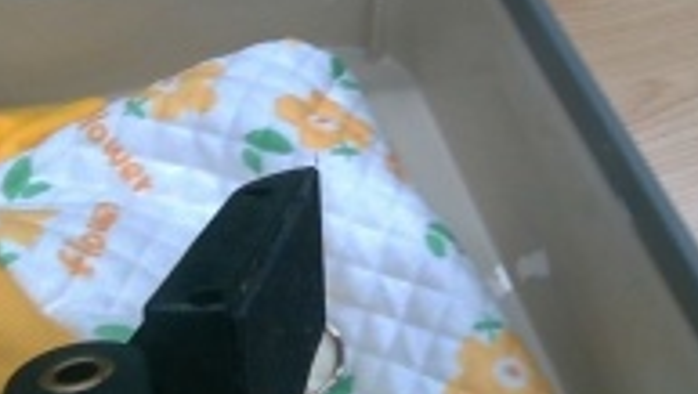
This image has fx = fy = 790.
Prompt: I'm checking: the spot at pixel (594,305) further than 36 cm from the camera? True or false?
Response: False.

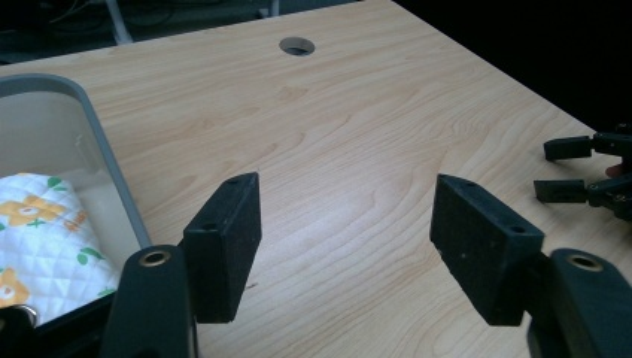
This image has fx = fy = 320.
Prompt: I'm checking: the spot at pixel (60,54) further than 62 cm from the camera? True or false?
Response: True.

